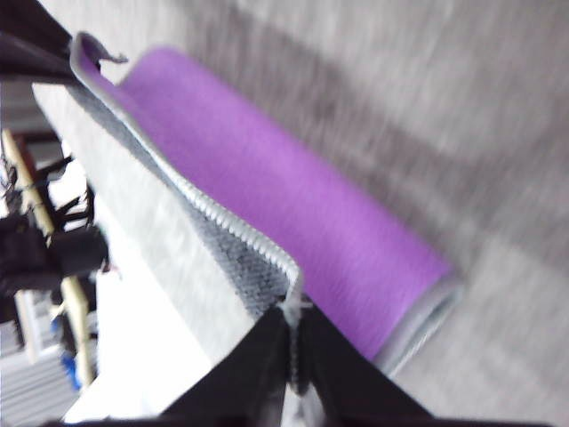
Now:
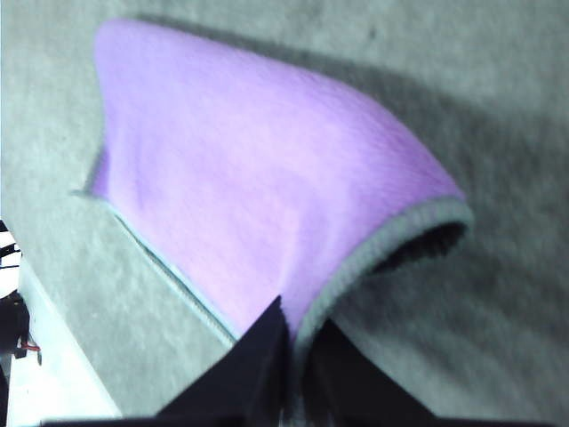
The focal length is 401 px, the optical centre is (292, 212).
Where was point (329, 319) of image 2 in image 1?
on the gripper
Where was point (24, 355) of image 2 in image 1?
[108, 271]
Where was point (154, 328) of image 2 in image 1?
[211, 287]
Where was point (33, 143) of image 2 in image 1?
hidden
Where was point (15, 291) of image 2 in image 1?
[94, 219]
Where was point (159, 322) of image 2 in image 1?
[214, 284]
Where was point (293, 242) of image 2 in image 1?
hidden
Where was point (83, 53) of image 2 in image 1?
[135, 45]
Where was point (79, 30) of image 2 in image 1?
[130, 21]
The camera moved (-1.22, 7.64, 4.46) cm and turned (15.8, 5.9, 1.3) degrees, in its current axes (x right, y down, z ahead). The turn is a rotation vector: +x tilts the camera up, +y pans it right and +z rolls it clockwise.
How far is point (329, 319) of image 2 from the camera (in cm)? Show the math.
Match in image 1: it moves with the camera, so can't triangulate
Estimated depth ≈ 10.5 cm
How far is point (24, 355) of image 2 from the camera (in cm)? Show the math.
Match in image 1: (108, 271)
Lens distortion: small
Corrected for the turn = (108, 271) rotated by (-15.8, -5.9, -1.3) degrees = (39, 405)
Parallax in y = 405 - 355 = 50 px
Pixels from centre = 405 - 212 = 193 px
Depth = (focal length * move down - pixels from centre * move ahead) / parallax = (401 * 7.64 - 193 * 4.46) / 50 = (3063.64 - 860.78) / 50 = 2202.86 / 50 = 44.1 cm
